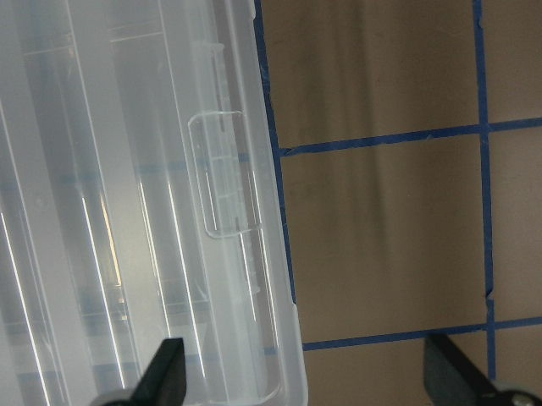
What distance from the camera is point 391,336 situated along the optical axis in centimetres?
48.1

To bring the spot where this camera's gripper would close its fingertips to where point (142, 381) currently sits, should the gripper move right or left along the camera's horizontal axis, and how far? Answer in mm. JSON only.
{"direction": "left", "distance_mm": 50}

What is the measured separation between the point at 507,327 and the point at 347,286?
0.20m

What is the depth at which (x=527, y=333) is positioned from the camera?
0.48 meters

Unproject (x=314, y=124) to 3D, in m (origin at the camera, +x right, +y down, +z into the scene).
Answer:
(0.047, -0.088, 0.442)

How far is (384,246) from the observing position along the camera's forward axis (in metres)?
0.46

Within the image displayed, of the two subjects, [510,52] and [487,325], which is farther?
[487,325]

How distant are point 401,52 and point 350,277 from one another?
0.26 meters

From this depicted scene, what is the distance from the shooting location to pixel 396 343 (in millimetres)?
482

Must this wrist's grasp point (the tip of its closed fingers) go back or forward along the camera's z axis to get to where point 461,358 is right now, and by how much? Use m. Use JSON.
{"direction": "back", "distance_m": 0.036}

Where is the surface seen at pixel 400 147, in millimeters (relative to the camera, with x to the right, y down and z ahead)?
(145, -63, 446)

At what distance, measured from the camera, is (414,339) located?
481mm

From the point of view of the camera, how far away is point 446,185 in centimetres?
45.2

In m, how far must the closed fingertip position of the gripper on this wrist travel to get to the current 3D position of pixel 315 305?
0.32

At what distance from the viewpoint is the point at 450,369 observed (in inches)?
4.85

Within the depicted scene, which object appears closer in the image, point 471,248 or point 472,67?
point 472,67

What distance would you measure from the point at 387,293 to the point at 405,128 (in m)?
0.19

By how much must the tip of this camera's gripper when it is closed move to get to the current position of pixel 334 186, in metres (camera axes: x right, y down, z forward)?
(0.059, -0.077, 0.292)

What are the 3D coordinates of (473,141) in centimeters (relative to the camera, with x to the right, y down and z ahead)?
(22.7, -6.9, 44.4)

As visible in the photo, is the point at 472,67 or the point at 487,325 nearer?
the point at 472,67

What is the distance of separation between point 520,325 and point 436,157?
0.23 metres

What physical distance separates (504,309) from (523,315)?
0.085 ft

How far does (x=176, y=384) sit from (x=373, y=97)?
1.251ft

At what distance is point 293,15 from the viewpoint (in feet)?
1.39

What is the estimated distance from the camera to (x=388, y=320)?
47.7cm
